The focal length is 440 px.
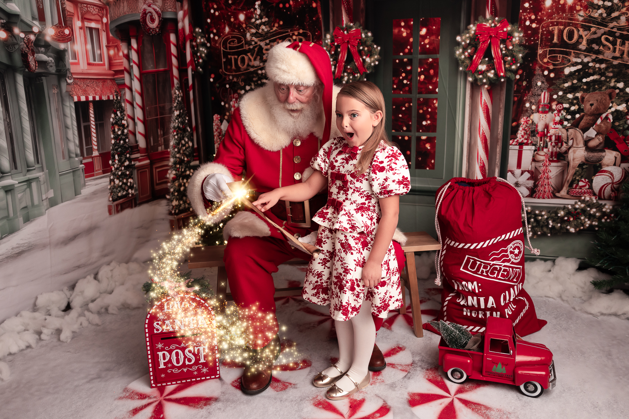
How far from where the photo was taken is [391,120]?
3352mm

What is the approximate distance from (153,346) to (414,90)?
243 cm

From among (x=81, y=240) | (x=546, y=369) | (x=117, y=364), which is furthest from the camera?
(x=81, y=240)

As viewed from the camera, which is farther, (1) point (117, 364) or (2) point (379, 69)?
(2) point (379, 69)

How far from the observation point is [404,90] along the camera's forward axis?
10.7 ft

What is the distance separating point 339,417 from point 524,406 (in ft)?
2.66

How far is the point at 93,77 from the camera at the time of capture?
2.84m

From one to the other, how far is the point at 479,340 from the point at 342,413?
0.78 m

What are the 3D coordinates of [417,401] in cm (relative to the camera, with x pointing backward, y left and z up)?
(-199, -47, -87)

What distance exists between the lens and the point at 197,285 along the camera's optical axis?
88.7 inches

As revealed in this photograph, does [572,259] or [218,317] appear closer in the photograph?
[218,317]

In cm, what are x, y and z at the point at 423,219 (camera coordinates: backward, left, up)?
(-337, -83, -8)

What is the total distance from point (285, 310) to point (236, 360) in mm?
712

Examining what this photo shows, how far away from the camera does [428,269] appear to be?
130 inches

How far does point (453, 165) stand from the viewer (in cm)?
331

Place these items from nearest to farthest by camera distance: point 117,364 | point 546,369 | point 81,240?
point 546,369
point 117,364
point 81,240

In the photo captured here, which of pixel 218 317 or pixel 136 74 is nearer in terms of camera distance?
pixel 218 317

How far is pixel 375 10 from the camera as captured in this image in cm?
322

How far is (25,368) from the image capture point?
229 centimetres

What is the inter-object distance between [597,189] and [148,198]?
3.22 meters

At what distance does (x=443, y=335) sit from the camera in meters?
2.17

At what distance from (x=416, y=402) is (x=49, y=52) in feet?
8.79

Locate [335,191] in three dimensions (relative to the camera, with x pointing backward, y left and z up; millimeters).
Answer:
(-1991, -94, 80)
